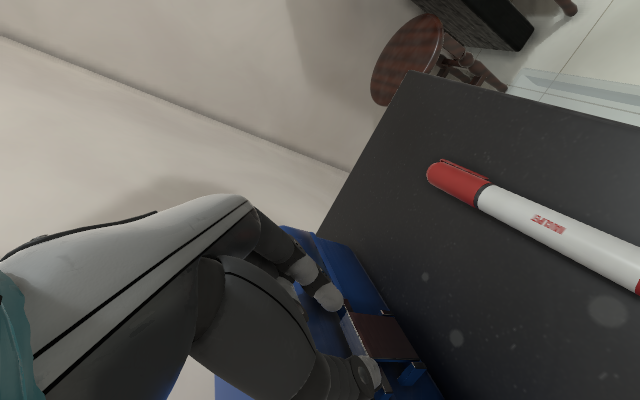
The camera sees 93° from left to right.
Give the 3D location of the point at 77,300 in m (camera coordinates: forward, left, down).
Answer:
(0.052, 0.042, 0.017)

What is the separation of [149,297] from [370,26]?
1.454m

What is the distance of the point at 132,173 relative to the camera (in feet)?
2.091

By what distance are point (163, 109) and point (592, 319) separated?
1227mm

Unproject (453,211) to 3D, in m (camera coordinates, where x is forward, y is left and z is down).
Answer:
(0.214, -0.094, 0.008)

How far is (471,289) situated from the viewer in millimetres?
187

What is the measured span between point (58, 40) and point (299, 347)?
1383 millimetres

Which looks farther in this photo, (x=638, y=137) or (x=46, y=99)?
(x=46, y=99)

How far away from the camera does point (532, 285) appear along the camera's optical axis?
6.29 inches

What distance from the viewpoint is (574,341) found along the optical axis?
139 millimetres

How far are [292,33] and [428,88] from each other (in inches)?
43.66

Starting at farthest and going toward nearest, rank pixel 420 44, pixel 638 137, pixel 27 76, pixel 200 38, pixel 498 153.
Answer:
pixel 200 38
pixel 420 44
pixel 27 76
pixel 498 153
pixel 638 137

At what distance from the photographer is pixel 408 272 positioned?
23.3 centimetres

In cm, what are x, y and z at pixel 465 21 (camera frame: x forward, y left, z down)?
(116.4, -55.9, -68.6)

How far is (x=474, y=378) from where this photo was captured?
172 millimetres

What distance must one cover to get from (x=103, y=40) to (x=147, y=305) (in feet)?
4.389

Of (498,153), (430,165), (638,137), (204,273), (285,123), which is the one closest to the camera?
(204,273)

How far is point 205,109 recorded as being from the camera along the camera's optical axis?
1.245 metres

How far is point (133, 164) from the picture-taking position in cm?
67.0

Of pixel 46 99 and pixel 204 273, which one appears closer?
pixel 204 273

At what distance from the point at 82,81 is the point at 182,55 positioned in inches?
13.30

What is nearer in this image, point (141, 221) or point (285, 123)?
point (141, 221)

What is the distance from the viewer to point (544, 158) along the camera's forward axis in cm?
17.2
